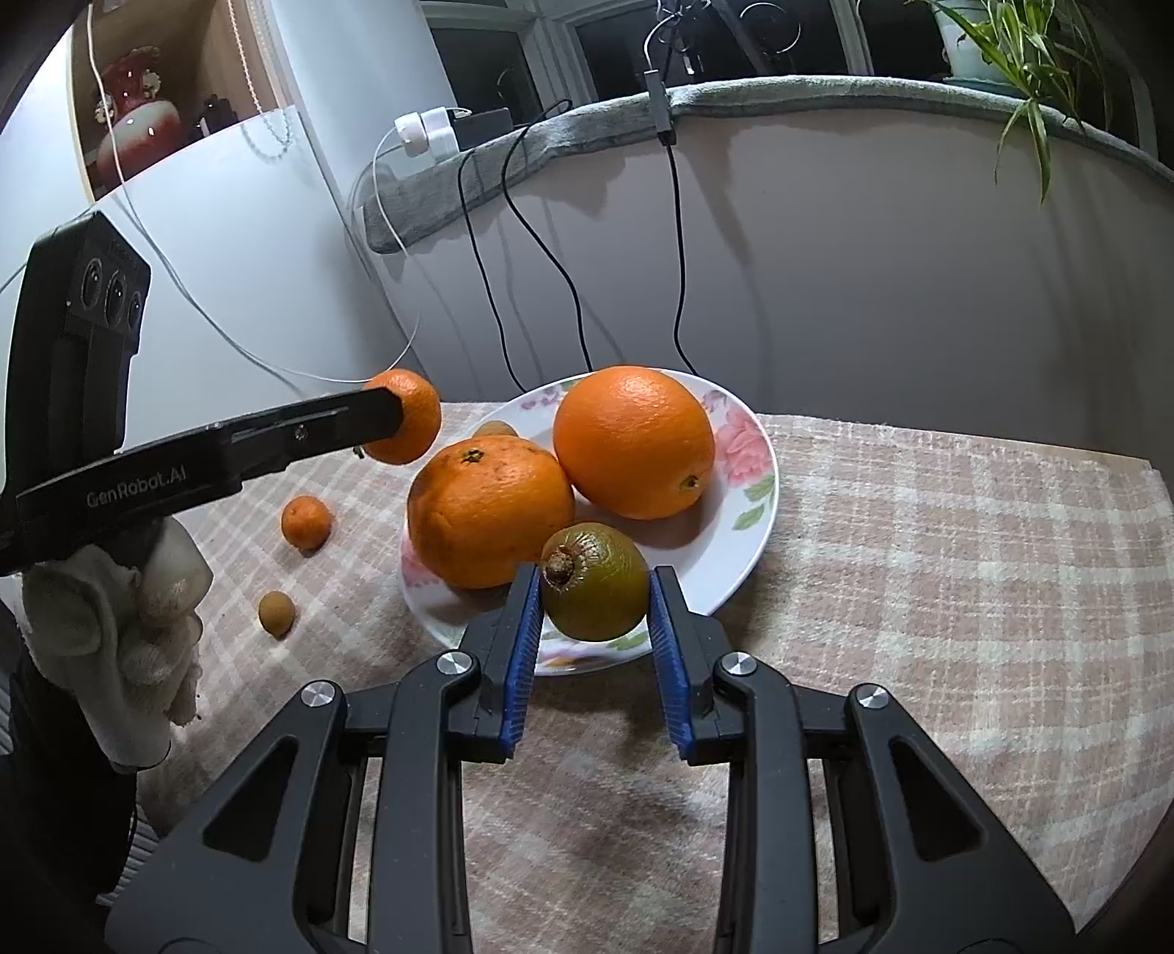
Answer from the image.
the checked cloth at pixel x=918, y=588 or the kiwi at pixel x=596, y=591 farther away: checked cloth
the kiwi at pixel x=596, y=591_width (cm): 2.7
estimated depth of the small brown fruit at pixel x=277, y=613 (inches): 8.5
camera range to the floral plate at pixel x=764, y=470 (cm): 17.6
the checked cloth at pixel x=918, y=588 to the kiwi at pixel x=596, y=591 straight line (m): 0.138
